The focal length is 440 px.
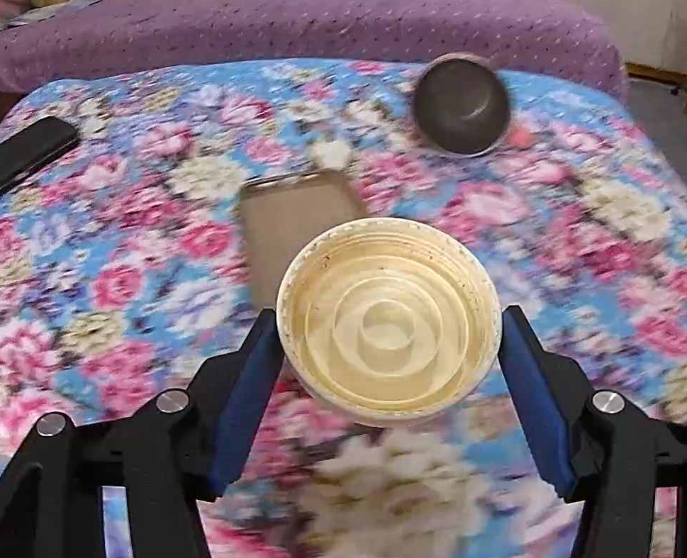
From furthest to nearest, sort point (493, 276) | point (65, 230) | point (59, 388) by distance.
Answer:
point (65, 230) > point (493, 276) > point (59, 388)

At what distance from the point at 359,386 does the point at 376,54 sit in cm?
96.1

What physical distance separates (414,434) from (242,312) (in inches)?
3.98

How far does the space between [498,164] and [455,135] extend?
4.1 cm

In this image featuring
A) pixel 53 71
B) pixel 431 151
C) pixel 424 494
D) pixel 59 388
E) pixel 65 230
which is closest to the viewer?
pixel 424 494

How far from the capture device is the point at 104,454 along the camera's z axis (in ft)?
0.220

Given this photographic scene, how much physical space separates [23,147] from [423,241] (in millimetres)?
401

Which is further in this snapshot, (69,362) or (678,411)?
(69,362)

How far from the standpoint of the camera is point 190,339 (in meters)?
0.202

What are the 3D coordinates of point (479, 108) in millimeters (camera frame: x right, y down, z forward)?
(103, -128, 303)

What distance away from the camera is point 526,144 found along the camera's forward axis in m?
0.321

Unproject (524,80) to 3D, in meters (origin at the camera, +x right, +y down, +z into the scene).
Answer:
(0.194, -0.210, 0.407)

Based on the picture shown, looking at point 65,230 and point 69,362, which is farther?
point 65,230

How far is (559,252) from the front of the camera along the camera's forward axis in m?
0.238

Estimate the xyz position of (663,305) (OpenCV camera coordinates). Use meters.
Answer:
(0.177, 0.023, 0.199)

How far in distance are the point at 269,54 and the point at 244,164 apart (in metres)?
0.744

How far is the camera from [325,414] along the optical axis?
0.577 ft

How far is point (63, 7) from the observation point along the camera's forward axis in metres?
1.217

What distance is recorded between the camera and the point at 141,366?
19.0 centimetres

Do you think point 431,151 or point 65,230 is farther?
point 431,151

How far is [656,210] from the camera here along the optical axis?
24.9 centimetres

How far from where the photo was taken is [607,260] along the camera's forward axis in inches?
9.00

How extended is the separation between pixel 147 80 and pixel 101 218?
0.253 m
